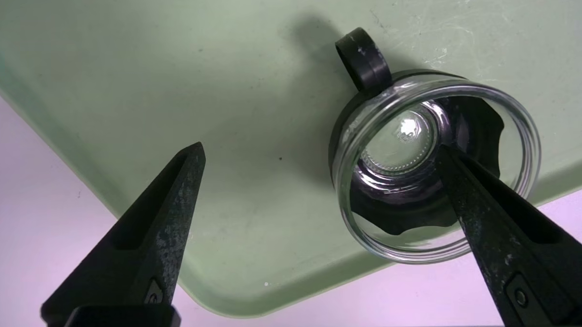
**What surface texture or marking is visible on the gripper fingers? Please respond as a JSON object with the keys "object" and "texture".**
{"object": "gripper fingers", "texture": "speckled grey and black"}

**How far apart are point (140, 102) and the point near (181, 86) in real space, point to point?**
2.2 centimeters

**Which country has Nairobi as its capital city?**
Kenya

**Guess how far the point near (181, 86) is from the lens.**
14.9 centimeters

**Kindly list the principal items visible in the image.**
Glass cup, tray, gripper fingers

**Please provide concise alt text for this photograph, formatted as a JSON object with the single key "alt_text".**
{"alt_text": "A clear glass cup with a black holder and handle on a pale green tray, between two black gripper fingers."}

